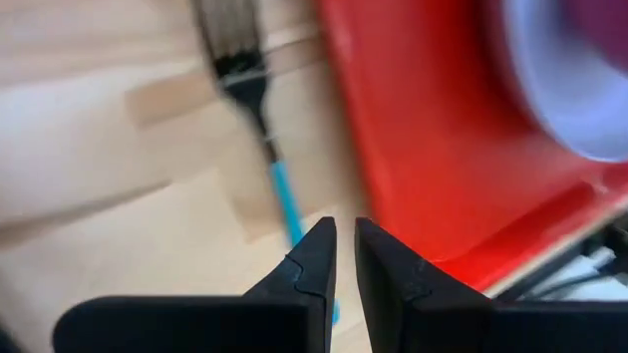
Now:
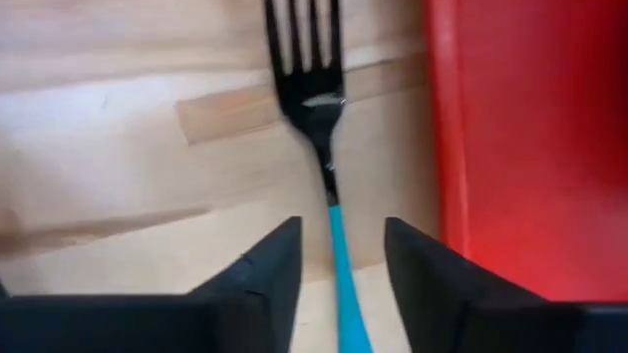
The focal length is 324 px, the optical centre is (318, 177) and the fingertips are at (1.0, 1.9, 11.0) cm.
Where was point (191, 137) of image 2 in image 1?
[140, 122]
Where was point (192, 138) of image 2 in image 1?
[141, 123]
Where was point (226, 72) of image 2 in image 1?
[166, 60]
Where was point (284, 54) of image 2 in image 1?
[214, 42]
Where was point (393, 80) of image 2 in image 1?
[305, 56]
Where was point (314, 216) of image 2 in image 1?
[259, 176]
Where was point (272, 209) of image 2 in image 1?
[223, 175]
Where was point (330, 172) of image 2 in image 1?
[267, 136]
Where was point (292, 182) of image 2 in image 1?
[237, 148]
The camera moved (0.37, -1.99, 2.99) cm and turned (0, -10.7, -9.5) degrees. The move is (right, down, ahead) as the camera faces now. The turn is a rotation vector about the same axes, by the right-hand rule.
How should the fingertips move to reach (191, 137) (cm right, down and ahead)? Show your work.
Same point in image 1: (140, 122)
Lens distortion: small
Without the rotation = (140, 122) rotated by (0, 10.7, 9.5) degrees = (222, 104)
Shift in y = 104 − 137 = -33 px
Pixels from centre = 104 − 177 = -73 px
Depth = (focal length × move down − pixels from centre × move ahead) / shift = (324 × (-1.99) − (-73) × 2.99) / (-33) = (-644.76 − (-218.27)) / (-33) = -426.49 / (-33) = 12.9 cm
Right of the camera = (x − centre x) × depth / focal length = (191 − 318) × 12.9 / 324 = -5.1 cm
Down from the camera = (y − centre y) × depth / focal length = (137 − 177) × 12.9 / 324 = -1.6 cm
Offset = (right, down, depth) − fingertips = (-5.1, -1.6, 12.9) − (1.0, 1.9, 11.0) = (-6.1, -3.5, 1.9) cm
Between the fingers? no
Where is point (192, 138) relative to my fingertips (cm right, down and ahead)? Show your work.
Same point in image 1: (141, 123)
Lens distortion: small
Without the rotation = (141, 123) rotated by (0, 10.7, 9.5) degrees = (223, 105)
Shift in y = 105 − 138 = -33 px
Pixels from centre = 105 − 177 = -72 px
Depth = (focal length × move down − pixels from centre × move ahead) / shift = (324 × (-1.99) − (-72) × 2.99) / (-33) = (-644.76 − (-215.28)) / (-33) = -429.48 / (-33) = 13.0 cm
Right of the camera = (x − centre x) × depth / focal length = (192 − 318) × 13.0 / 324 = -5.1 cm
Down from the camera = (y − centre y) × depth / focal length = (138 − 177) × 13.0 / 324 = -1.6 cm
Offset = (right, down, depth) − fingertips = (-5.1, -1.6, 13.0) − (1.0, 1.9, 11.0) = (-6.1, -3.5, 2.0) cm
Between the fingers? no
